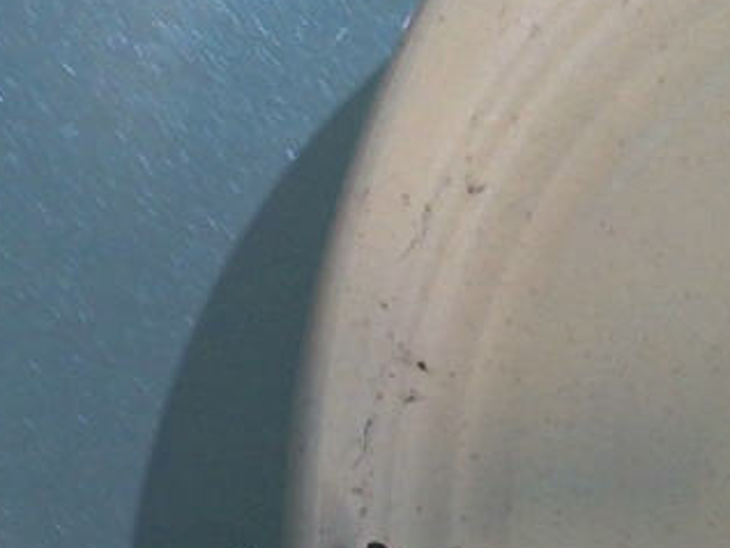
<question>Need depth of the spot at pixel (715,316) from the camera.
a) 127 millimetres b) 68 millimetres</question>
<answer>a</answer>
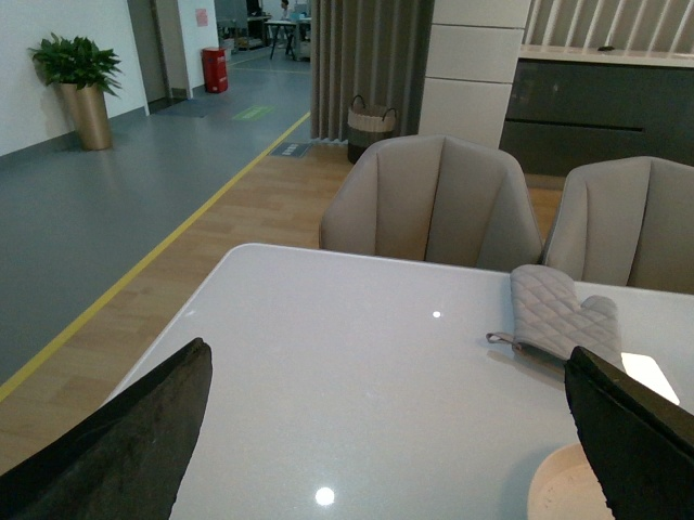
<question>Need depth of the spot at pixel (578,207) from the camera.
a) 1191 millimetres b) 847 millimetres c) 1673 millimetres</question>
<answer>b</answer>
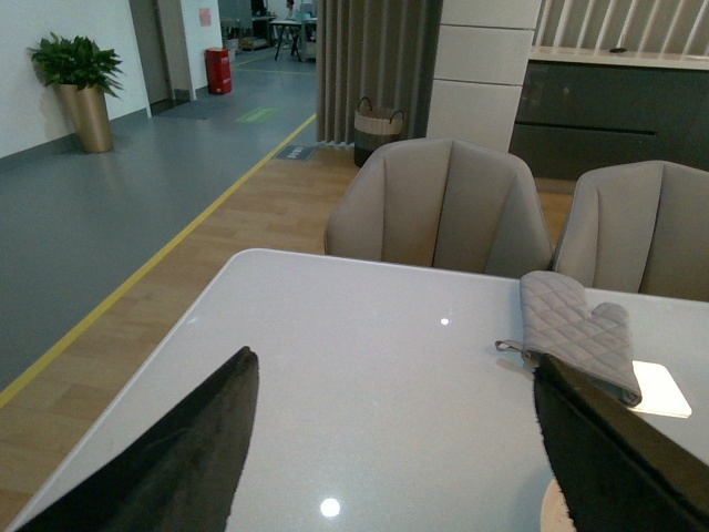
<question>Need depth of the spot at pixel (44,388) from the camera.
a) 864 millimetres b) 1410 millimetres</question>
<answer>b</answer>
